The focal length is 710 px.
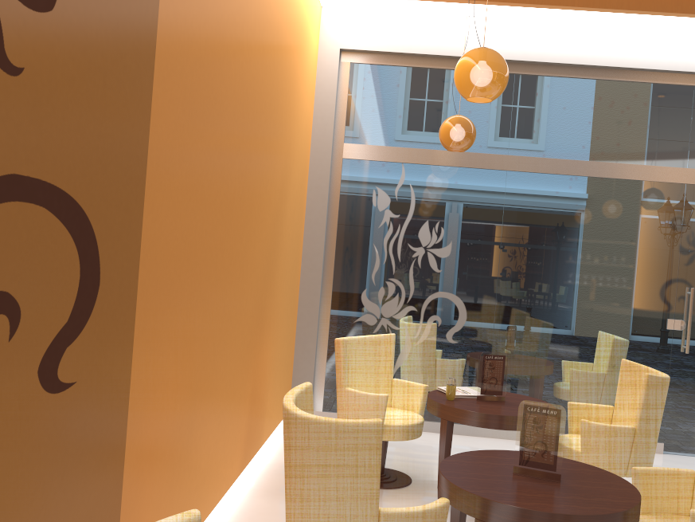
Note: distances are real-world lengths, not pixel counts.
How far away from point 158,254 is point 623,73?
204 inches

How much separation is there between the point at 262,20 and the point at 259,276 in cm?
163

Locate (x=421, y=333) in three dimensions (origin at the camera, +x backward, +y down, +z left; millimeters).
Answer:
(-6609, 681, -696)

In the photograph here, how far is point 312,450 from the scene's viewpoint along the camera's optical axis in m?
2.64

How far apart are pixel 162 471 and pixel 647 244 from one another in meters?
5.02

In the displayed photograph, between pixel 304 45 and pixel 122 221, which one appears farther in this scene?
pixel 304 45

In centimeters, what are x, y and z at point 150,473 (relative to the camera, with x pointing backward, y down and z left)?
(-291, 87, 81)

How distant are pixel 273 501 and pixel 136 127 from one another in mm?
2838

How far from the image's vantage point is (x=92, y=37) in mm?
2110

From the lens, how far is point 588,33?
6.39 m

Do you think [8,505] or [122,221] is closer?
[8,505]

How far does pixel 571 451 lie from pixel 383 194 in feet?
9.90

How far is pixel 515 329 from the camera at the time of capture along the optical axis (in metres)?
6.54

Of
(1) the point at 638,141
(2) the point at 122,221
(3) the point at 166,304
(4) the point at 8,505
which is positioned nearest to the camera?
(4) the point at 8,505

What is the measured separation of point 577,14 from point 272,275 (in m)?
3.58

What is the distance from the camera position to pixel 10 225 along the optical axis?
176 cm

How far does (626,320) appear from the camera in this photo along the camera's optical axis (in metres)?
6.45

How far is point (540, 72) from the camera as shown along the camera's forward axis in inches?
256

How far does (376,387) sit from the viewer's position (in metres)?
5.41

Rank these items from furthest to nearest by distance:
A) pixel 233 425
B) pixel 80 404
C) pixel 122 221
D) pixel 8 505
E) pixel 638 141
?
1. pixel 638 141
2. pixel 233 425
3. pixel 122 221
4. pixel 80 404
5. pixel 8 505

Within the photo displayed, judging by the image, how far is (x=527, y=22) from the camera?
6436mm

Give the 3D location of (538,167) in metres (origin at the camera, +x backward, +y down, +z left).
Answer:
(-6.50, -0.86, -1.77)

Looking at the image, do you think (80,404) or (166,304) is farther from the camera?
(166,304)
